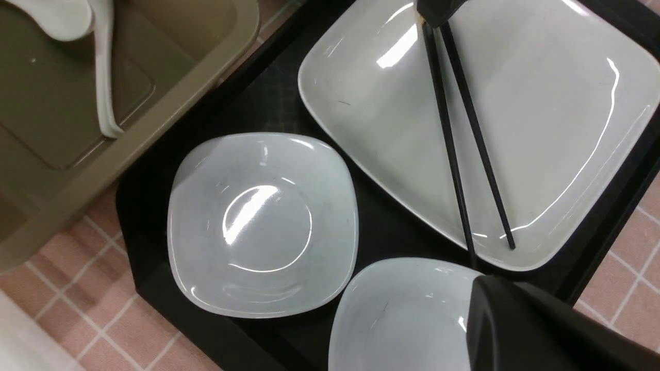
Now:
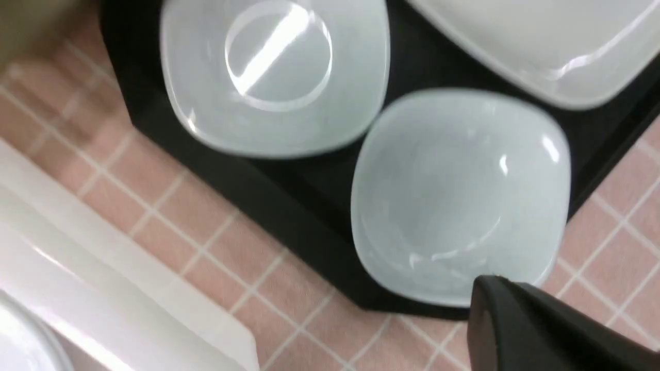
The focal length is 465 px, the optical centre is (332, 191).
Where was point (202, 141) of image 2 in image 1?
[196, 305]
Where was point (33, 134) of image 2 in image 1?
[45, 299]
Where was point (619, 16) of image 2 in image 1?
[545, 196]
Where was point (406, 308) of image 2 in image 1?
out of view
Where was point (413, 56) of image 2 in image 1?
[379, 229]
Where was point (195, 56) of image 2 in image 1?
[196, 231]
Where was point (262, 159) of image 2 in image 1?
[248, 320]
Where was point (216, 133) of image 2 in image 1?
[209, 297]
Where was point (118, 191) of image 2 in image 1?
[113, 352]
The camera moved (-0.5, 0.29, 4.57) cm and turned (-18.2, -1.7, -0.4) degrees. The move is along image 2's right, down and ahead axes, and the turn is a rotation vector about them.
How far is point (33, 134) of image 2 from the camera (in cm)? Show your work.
In image 1: (45, 299)
Lens distortion: small
Corrected for the turn = (45, 299) rotated by (18.2, 1.7, 0.4) degrees = (69, 147)
Shift in x = 69 − 33 = 36 px
Pixels from centre = 69 − 332 = -263 px
Depth = (focal length × move right − pixels from centre × move ahead) ÷ shift = (465 × (-0.5) − (-263) × 4.57) ÷ 36 = (-232.5 − (-1201.91)) ÷ 36 = 969.41 ÷ 36 = 26.9 cm
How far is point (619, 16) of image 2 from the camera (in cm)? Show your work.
In image 1: (545, 196)
Lens distortion: small
Corrected for the turn = (545, 196) rotated by (18.2, 1.7, 0.4) degrees = (573, 44)
Shift in x = 573 − 619 = -46 px
Pixels from centre = 573 − 332 = 241 px
Depth = (focal length × move right − pixels from centre × move ahead) ÷ shift = (465 × (-0.5) − 241 × 4.57) ÷ (-46) = (-232.5 − 1101.37) ÷ (-46) = -1333.87 ÷ (-46) = 29.0 cm
